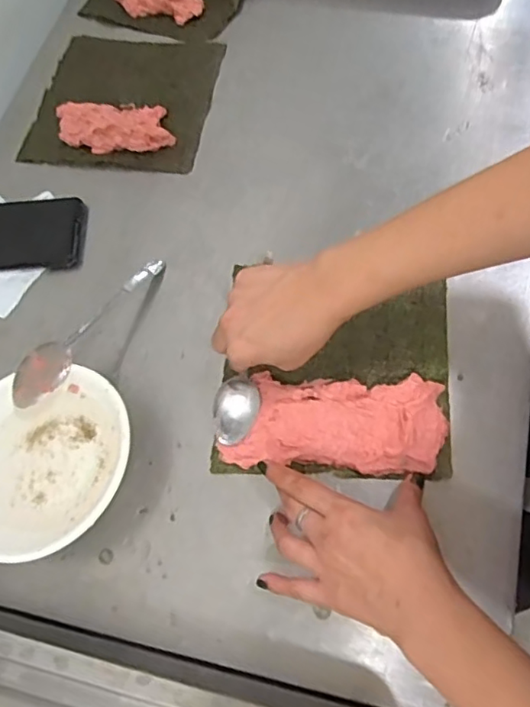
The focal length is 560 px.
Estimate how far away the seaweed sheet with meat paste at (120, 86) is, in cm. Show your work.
Opposite edges: (17, 159), (224, 45)
Physical span ~ 26.3 cm
Apparent span = sqrt((224 - 17)**2 + (159 - 45)**2) = 236 px
Depth = focal length * physical span / apparent span = 560 * 26.3 / 236 = 62.4 cm
